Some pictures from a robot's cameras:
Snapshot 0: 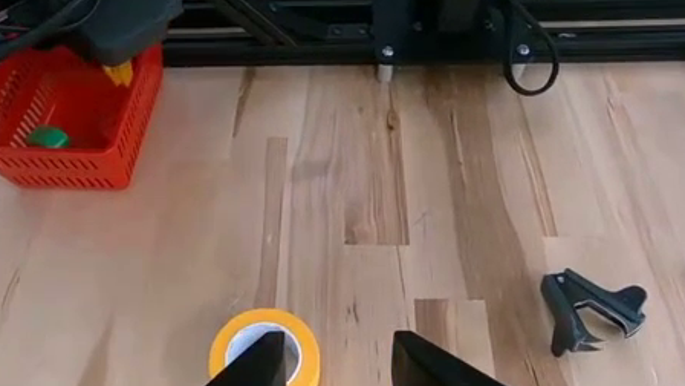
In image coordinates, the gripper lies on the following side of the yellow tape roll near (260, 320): right.
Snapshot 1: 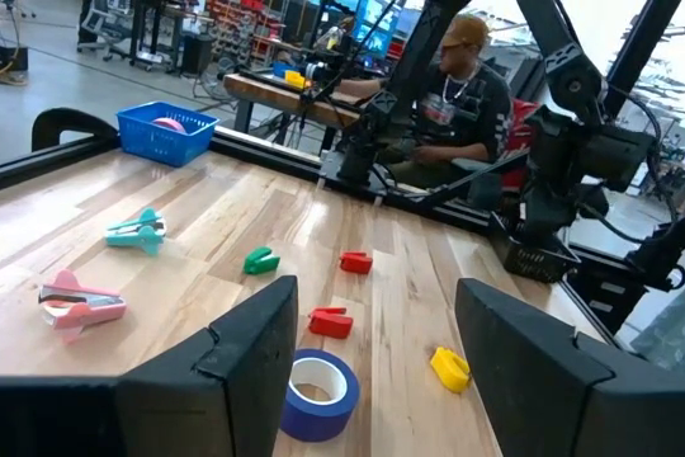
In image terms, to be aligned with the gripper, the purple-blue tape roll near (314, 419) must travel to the right.
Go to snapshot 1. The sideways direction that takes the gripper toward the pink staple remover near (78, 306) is left.
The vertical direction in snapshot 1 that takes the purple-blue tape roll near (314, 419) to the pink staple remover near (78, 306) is up.
